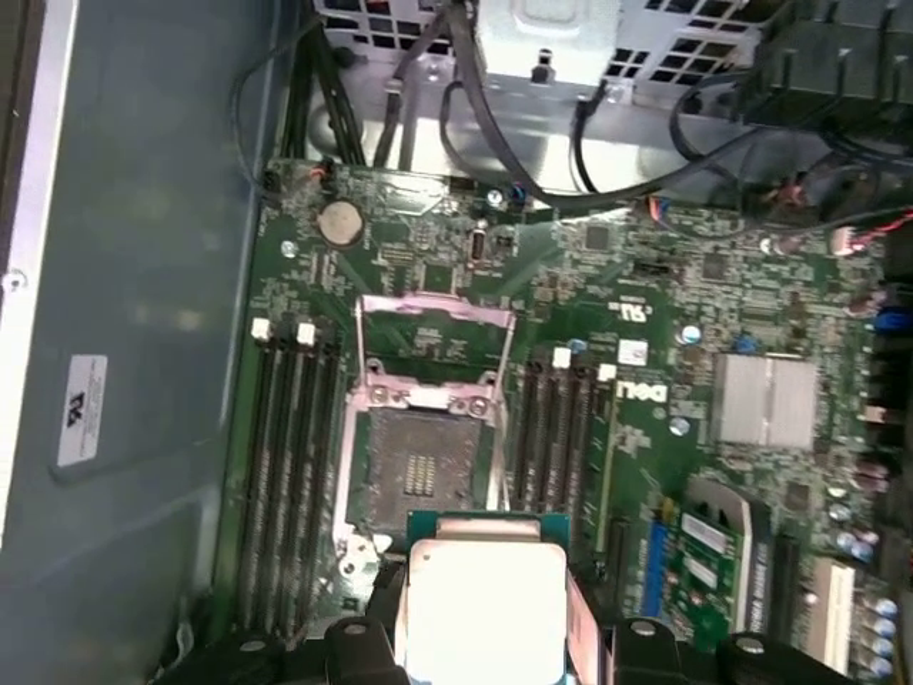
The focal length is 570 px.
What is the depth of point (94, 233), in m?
0.152
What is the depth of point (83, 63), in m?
0.139
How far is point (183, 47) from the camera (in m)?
0.187
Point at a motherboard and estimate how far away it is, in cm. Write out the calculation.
Pixel: (461, 348)
Opposite edges: (237, 394), (865, 458)
Apparent span = √((865 − 237)² + (458 − 394)²) = 631 px
True span ≈ 30.4 cm
Depth = focal length × true span ÷ apparent span = 570 × 30.4 ÷ 631 = 27.5 cm
